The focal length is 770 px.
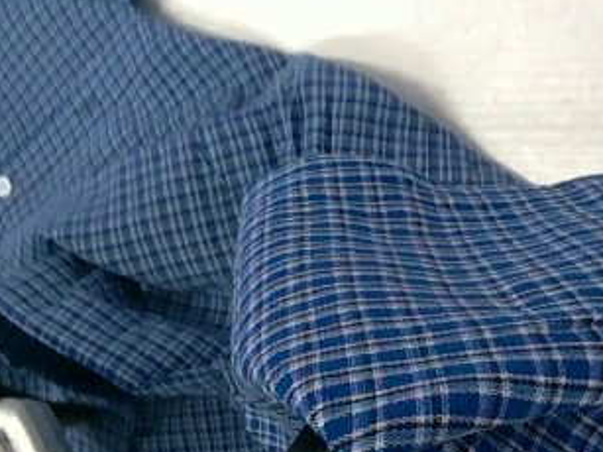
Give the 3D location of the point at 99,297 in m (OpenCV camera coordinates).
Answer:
(-0.096, 0.035, 0.380)

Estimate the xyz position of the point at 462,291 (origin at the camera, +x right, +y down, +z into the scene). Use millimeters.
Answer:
(30, 12, 141)

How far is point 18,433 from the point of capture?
0.270 metres

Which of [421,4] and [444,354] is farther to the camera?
[421,4]

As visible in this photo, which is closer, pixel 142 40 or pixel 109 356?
pixel 109 356

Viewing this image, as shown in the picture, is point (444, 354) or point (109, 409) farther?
point (109, 409)

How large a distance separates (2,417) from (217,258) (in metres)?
0.130

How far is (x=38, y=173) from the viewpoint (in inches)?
19.74

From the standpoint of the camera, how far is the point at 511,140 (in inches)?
13.37

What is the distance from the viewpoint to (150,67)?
1.449 feet

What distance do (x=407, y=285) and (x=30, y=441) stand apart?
18.2cm

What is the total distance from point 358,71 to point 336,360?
0.283 metres

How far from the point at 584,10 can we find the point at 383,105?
0.094 meters

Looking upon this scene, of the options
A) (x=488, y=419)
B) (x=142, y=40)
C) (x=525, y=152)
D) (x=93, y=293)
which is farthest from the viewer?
(x=142, y=40)

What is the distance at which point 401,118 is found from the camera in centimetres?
35.0

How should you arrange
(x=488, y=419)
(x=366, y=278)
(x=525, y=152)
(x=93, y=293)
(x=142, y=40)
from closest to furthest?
(x=488, y=419) < (x=366, y=278) < (x=525, y=152) < (x=93, y=293) < (x=142, y=40)

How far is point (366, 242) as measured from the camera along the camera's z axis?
15.5 centimetres

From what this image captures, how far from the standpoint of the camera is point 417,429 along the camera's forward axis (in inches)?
4.32

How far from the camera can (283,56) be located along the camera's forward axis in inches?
16.12

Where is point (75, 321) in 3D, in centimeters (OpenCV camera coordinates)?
(-10.5, 4.5, 37.0)

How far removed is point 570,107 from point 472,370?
23.5 cm

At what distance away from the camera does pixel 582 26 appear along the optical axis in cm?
32.4

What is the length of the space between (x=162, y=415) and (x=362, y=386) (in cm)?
32.6
